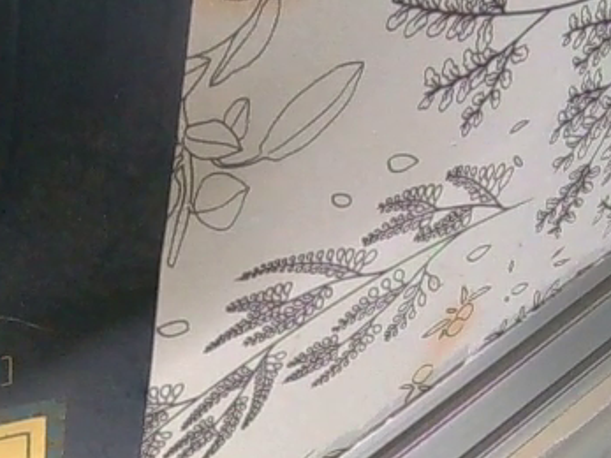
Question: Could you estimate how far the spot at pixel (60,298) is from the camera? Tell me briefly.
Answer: It's roughly 84 mm from the lens.

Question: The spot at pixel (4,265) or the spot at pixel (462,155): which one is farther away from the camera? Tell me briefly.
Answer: The spot at pixel (462,155).

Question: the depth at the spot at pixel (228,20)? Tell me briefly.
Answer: I'd estimate 89 mm.

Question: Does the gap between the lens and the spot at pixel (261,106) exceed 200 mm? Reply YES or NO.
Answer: NO

